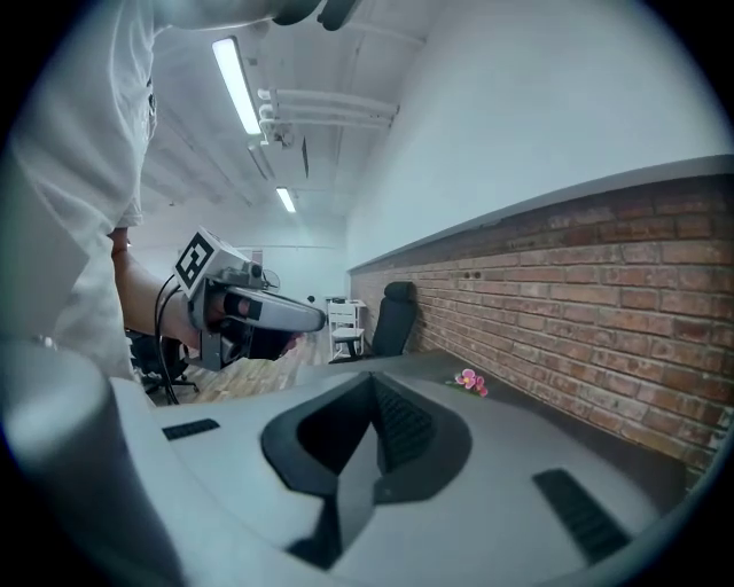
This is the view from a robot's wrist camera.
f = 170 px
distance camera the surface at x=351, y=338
159.2 centimetres.

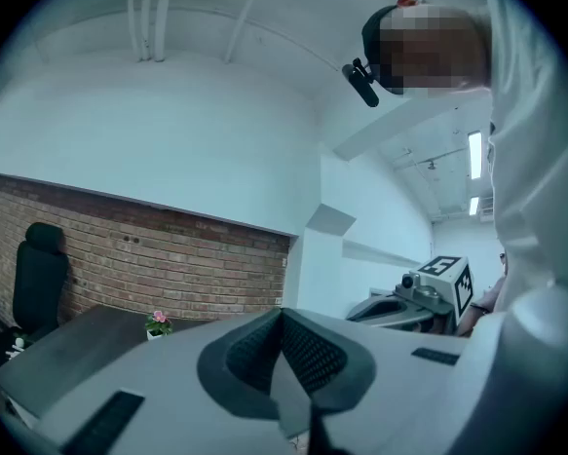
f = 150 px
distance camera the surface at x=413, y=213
265.5 centimetres.

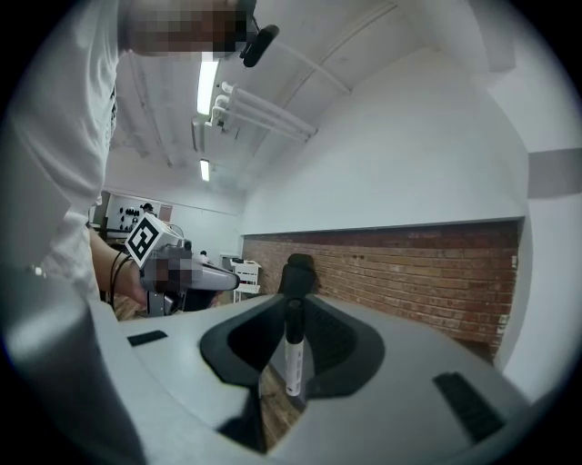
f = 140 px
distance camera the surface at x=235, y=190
481.9 centimetres.

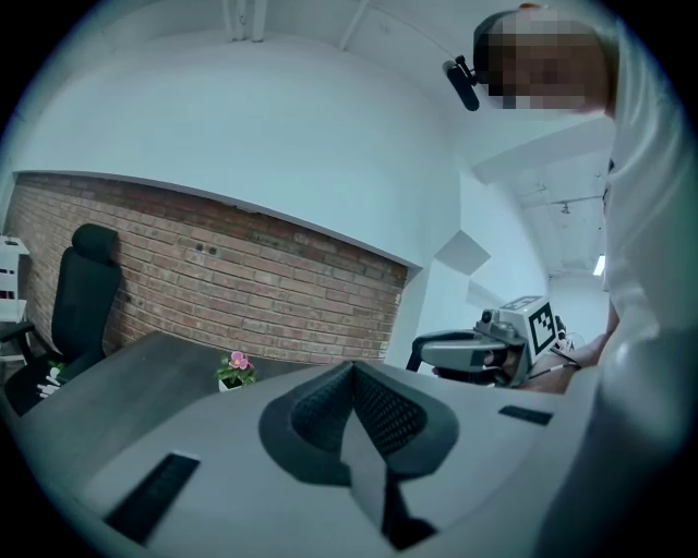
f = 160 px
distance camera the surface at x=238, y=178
54.8 centimetres.

